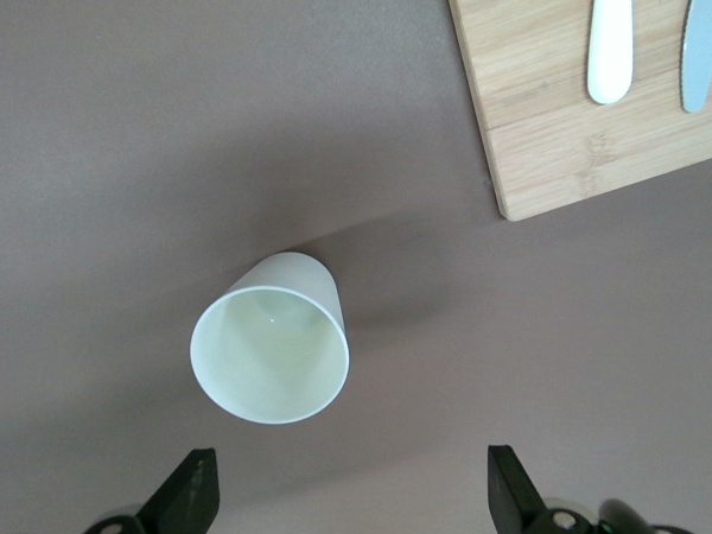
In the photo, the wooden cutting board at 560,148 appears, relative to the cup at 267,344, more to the right.
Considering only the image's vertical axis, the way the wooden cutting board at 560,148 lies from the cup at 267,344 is up.
